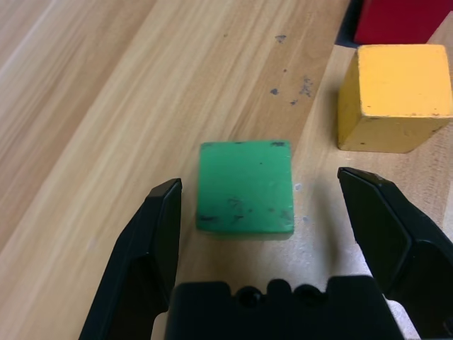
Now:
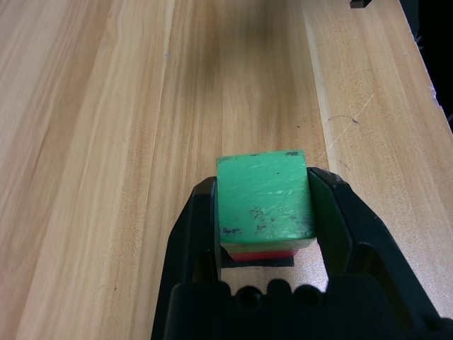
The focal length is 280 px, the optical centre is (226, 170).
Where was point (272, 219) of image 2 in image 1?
moved
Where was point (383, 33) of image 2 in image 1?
out of view
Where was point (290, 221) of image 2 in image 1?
moved
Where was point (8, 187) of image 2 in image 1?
out of view
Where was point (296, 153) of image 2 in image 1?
moved
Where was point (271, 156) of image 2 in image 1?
moved
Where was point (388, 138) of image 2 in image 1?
out of view
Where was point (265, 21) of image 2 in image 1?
out of view
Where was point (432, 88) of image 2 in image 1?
out of view
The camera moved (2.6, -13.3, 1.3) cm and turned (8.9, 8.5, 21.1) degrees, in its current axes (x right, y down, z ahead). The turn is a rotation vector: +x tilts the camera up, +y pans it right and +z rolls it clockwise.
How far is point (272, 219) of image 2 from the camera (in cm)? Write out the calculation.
Match in image 1: it moved, so can't triangulate
Depth ≈ 11.9 cm
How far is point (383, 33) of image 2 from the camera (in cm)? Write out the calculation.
Match in image 1: out of view, so can't triangulate
Depth ≈ 25.9 cm
